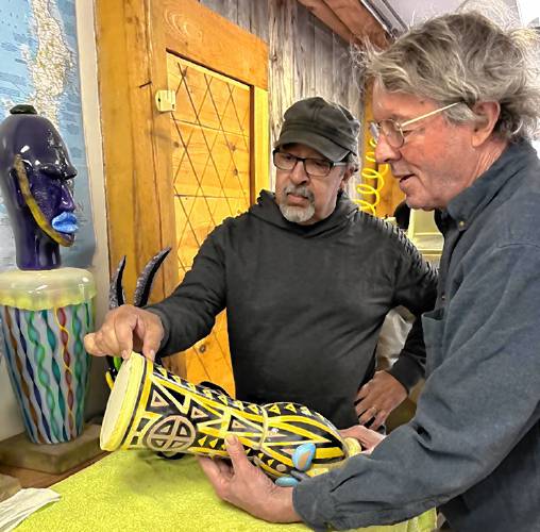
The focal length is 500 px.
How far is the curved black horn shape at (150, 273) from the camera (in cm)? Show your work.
Opposite edges: (164, 248), (138, 307)
Real size ≈ 13.7 cm
Size in the image = √((164 − 138)² + (307 − 248)²) = 64 px
Depth = focal length × real size ÷ size in the image = 500 × 13.7 ÷ 64 = 107.0 cm
